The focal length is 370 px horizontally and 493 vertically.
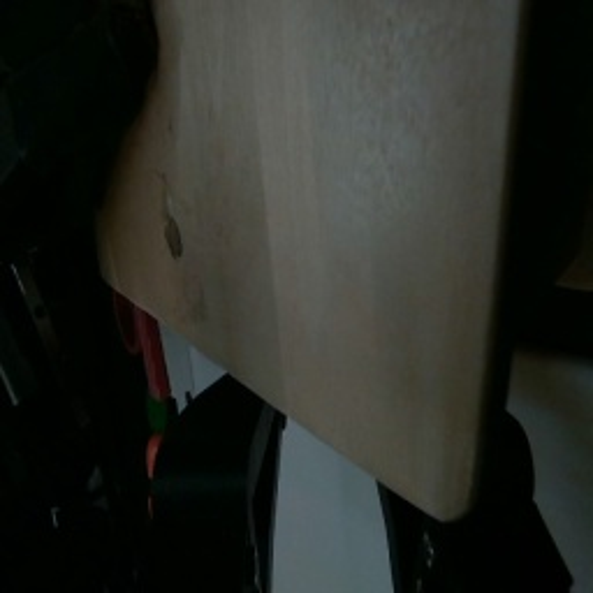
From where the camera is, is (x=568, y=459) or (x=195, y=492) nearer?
(x=195, y=492)

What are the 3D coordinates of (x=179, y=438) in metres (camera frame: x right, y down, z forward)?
(-0.025, 0.022, 0.077)

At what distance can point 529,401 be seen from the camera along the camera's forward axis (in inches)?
5.95

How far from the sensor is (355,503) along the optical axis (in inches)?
9.61

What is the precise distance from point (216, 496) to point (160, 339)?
33.2 centimetres

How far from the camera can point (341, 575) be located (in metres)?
0.27

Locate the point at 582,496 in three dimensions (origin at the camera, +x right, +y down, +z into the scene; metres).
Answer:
(0.113, 0.059, 0.142)

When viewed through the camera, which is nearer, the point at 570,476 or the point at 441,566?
the point at 441,566

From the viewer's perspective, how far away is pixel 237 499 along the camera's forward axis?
71 mm

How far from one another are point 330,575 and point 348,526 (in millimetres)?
51

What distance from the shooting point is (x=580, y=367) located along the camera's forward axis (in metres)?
0.14

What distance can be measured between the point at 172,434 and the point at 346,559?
229mm

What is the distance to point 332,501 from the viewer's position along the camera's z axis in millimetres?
263

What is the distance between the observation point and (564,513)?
0.15 meters

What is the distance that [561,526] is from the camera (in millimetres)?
150

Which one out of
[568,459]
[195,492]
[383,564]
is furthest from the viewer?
[383,564]
